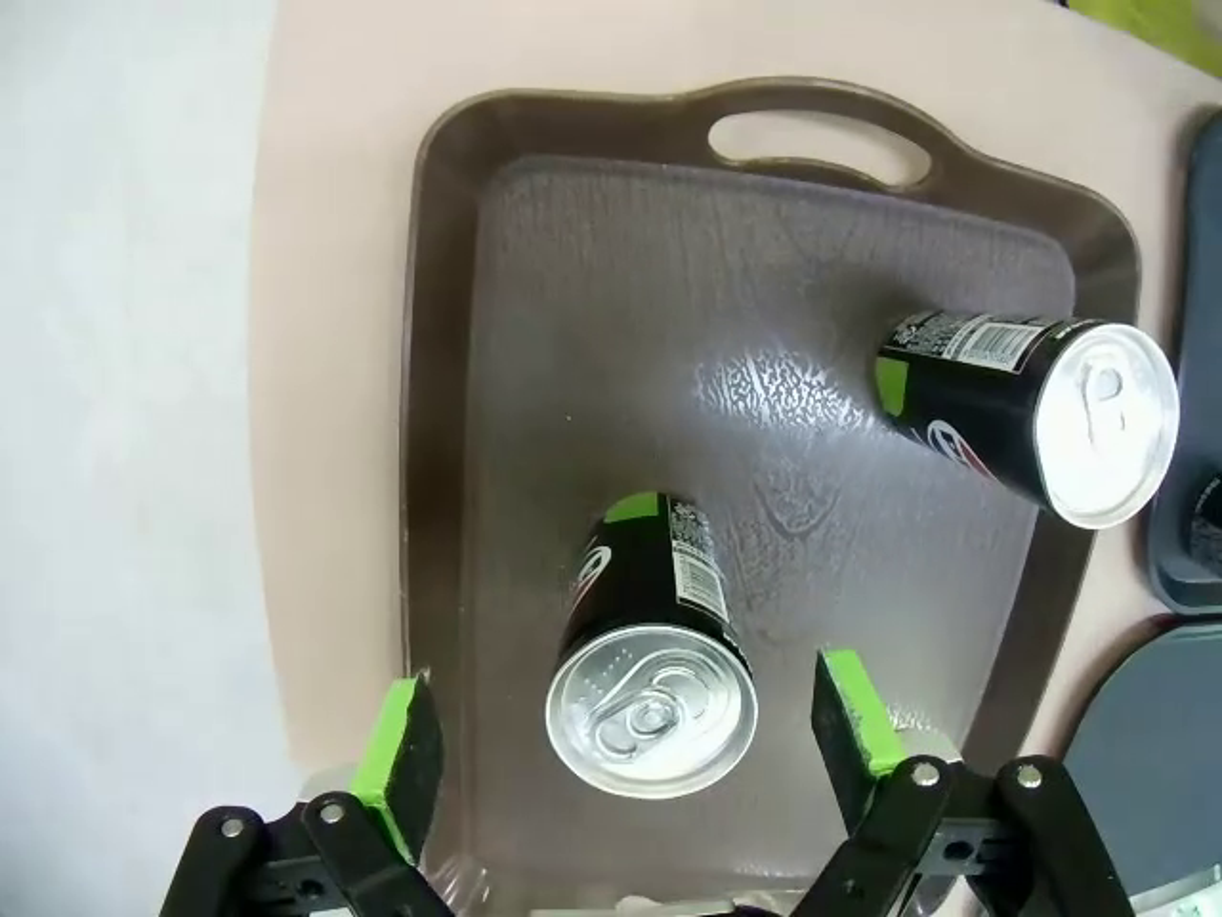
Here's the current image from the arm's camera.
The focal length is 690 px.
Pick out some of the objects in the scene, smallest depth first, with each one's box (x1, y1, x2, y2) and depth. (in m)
- yellow-green object: [821, 650, 907, 778]; 0.112 m
- black soda can: [874, 311, 1178, 529]; 0.139 m
- black soda can: [546, 491, 758, 799]; 0.161 m
- dark gray tray: [403, 80, 1138, 911]; 0.253 m

